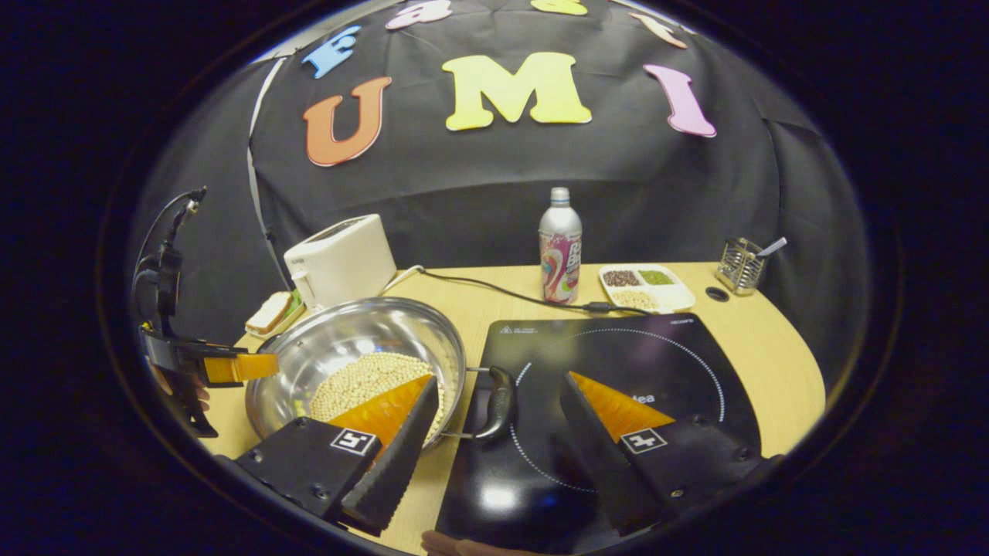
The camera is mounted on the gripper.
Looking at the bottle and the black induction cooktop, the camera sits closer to the black induction cooktop.
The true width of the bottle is sixty millimetres.
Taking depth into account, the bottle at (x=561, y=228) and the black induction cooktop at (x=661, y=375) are two hundred forty-six millimetres apart.
